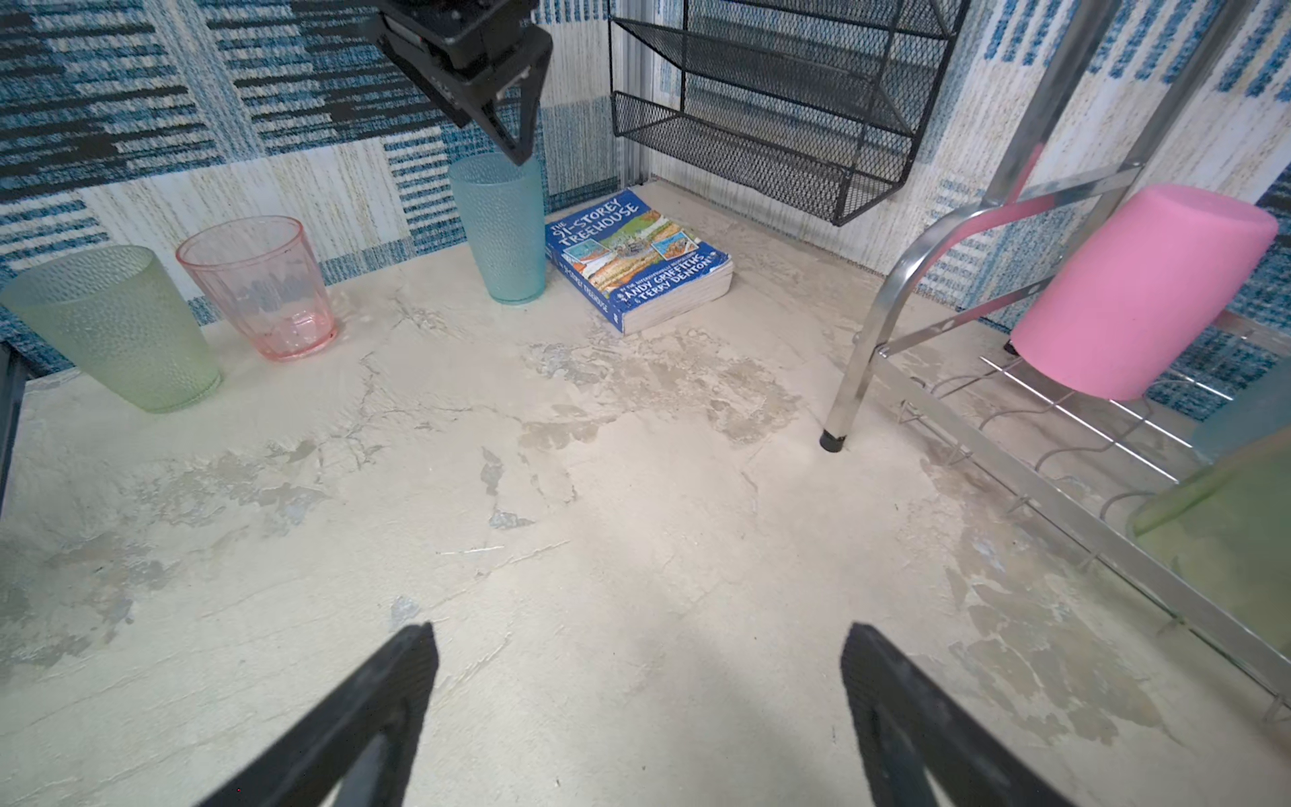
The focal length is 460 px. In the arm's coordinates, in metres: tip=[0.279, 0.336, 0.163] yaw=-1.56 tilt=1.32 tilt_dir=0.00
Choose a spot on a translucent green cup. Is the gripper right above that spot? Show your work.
Translucent green cup: at (101, 300)
Where the gripper would land: below the picture
Error right in the picture ≈ -0.337 m
Error up in the picture ≈ 0.222 m
Picture right, in the arm's axes = (cos(yaw), sin(yaw)) = (cos(-1.56), sin(-1.56)) = (0.011, -1.000)
Picture up, in the arm's axes = (-sin(yaw), cos(yaw)) = (1.000, 0.011)
Move = error right × picture right + error up × picture up = -0.337 × (0.011, -1.000) + 0.222 × (1.000, 0.011) = (0.218, 0.339) m
New position = tip + move = (0.279, 0.336) + (0.218, 0.339) = (0.497, 0.675) m
Distance to move = √(0.218² + 0.339²) = 0.403 m
Lined up (within 0.02 m)? 0.403 ≥ 0.02, so no
